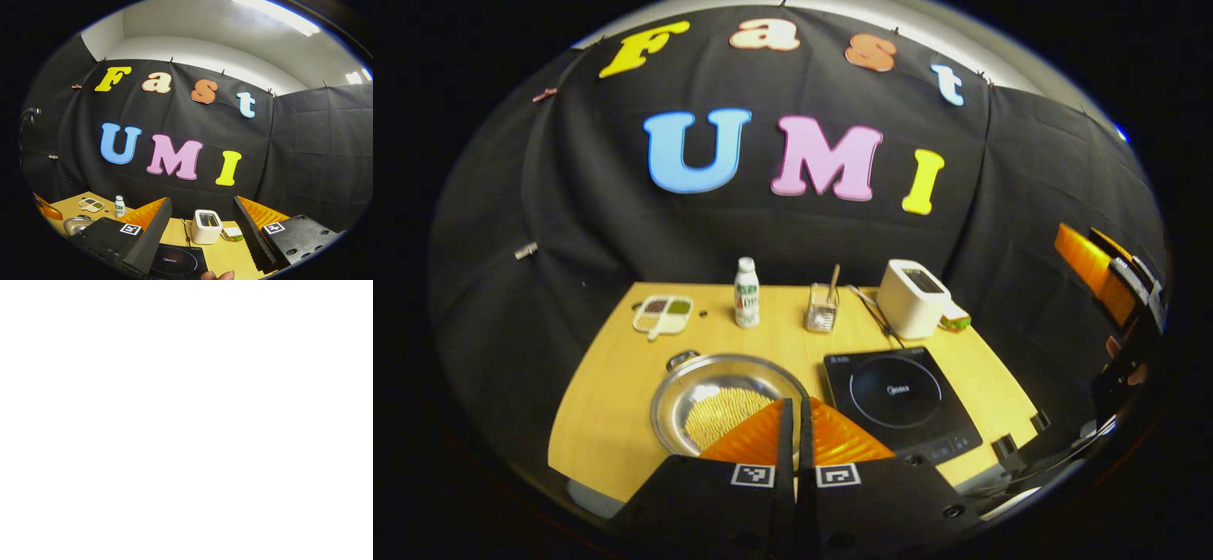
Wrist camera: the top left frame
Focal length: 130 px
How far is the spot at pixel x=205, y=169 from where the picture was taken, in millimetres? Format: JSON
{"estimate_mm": 891}
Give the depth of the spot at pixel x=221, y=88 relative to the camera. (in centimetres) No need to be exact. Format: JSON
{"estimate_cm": 104}
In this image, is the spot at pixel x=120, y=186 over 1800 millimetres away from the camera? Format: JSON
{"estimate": false}
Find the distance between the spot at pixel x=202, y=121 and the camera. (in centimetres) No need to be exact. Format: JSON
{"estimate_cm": 95}
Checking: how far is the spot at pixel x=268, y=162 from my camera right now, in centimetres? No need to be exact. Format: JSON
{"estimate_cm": 94}
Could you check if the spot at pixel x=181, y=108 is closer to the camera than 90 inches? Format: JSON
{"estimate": true}
